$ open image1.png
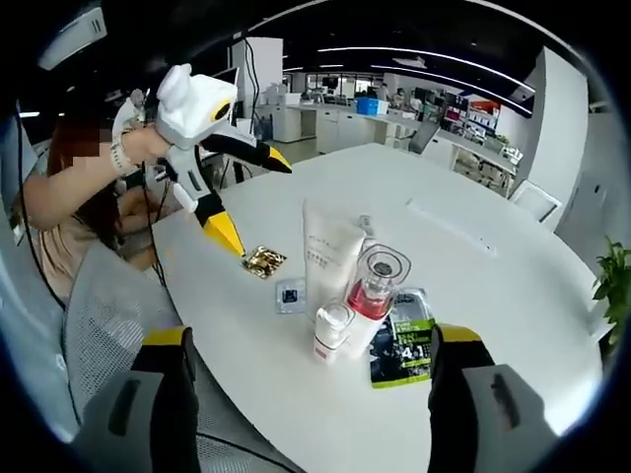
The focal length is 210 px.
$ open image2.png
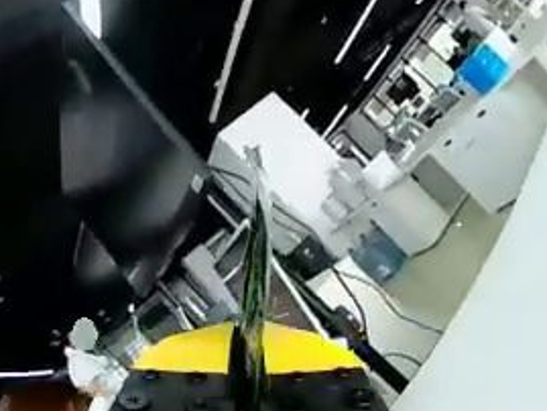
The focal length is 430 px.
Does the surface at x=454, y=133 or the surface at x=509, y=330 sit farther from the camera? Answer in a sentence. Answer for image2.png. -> Of the two, the surface at x=454, y=133 and the surface at x=509, y=330, the farther is the surface at x=454, y=133.
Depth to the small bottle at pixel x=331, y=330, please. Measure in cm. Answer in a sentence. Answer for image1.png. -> The distance from the camera to the small bottle at pixel x=331, y=330 comes out to 16.1 centimeters.
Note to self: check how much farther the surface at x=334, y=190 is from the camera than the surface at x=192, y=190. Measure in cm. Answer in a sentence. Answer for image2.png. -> The front-to-back separation from the surface at x=192, y=190 back to the surface at x=334, y=190 is 362.0 centimeters.
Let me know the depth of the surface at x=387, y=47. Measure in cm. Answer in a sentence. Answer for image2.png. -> From where the picture was taken, the surface at x=387, y=47 is about 548.2 centimeters away.
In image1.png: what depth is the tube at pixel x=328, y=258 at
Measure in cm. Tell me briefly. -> The tube at pixel x=328, y=258 sits 17.5 centimeters from the camera.
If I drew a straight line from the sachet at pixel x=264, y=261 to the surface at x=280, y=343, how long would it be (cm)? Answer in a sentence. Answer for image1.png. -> The straight-line distance between the sachet at pixel x=264, y=261 and the surface at x=280, y=343 is 15.9 centimeters.
